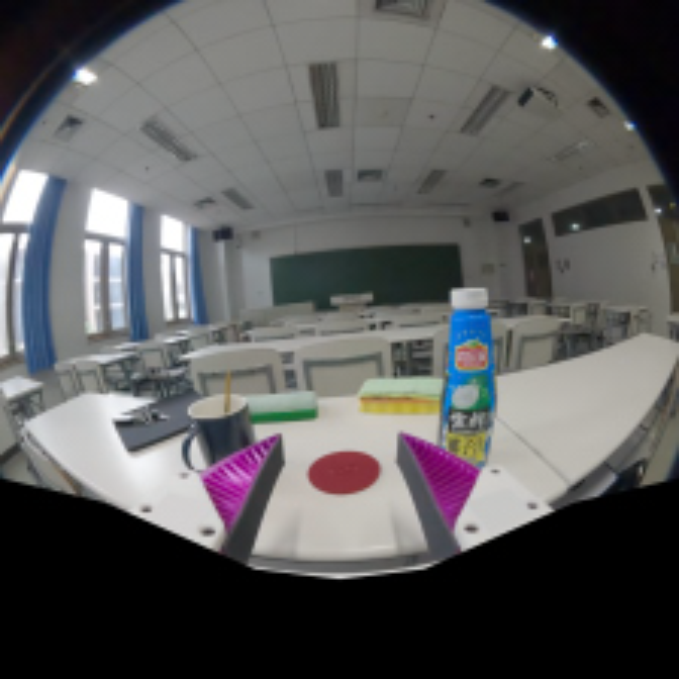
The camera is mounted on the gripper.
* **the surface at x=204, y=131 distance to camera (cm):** 175.7
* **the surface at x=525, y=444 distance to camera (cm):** 27.8
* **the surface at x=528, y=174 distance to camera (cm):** 282.0
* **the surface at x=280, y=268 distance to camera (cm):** 579.8
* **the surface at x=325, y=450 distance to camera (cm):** 34.5
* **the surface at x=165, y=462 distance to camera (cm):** 30.6
